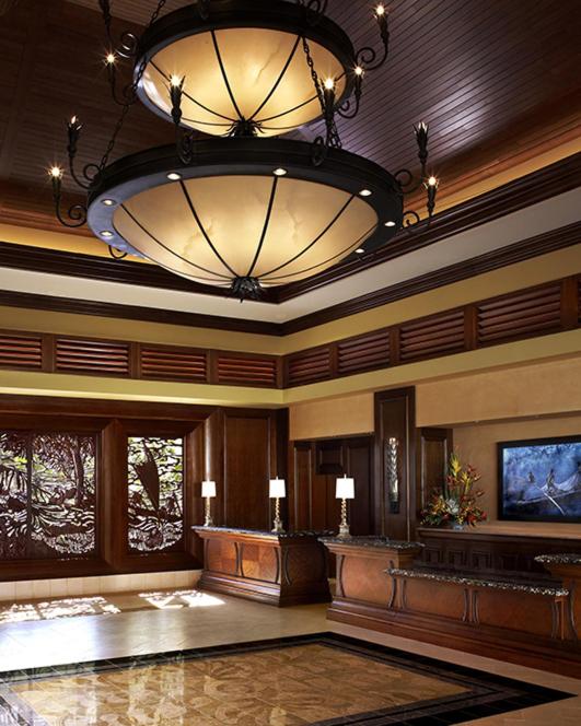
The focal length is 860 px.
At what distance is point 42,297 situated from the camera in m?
9.34

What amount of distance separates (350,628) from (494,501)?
2158 millimetres

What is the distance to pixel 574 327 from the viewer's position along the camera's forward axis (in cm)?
696

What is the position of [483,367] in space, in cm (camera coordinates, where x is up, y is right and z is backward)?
(-4, 176, -783)

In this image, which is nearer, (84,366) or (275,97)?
(275,97)

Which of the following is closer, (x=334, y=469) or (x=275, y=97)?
(x=275, y=97)

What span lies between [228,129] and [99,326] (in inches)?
233

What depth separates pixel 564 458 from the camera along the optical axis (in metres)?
8.00

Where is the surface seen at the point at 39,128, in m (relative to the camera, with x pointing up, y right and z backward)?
(1.86, -1.98, -6.79)

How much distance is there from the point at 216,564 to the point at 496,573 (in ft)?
14.5

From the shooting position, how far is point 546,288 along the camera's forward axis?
7.26 metres

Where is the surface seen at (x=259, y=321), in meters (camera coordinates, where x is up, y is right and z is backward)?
(0.52, -0.39, -10.95)

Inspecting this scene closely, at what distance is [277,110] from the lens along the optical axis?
3.99 meters

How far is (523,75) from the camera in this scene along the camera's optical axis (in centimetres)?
575

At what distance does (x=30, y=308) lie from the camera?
929 centimetres

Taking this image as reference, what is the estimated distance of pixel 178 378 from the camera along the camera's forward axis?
33.6ft

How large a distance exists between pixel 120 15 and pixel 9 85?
115cm

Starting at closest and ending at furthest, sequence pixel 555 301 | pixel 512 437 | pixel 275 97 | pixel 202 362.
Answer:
pixel 275 97 < pixel 555 301 < pixel 512 437 < pixel 202 362

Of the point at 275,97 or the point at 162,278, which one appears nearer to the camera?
the point at 275,97

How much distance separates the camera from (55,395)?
9.78 meters

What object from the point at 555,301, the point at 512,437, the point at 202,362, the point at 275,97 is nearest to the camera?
the point at 275,97

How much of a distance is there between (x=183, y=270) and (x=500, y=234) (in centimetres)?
359

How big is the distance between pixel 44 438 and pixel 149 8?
5.87 m
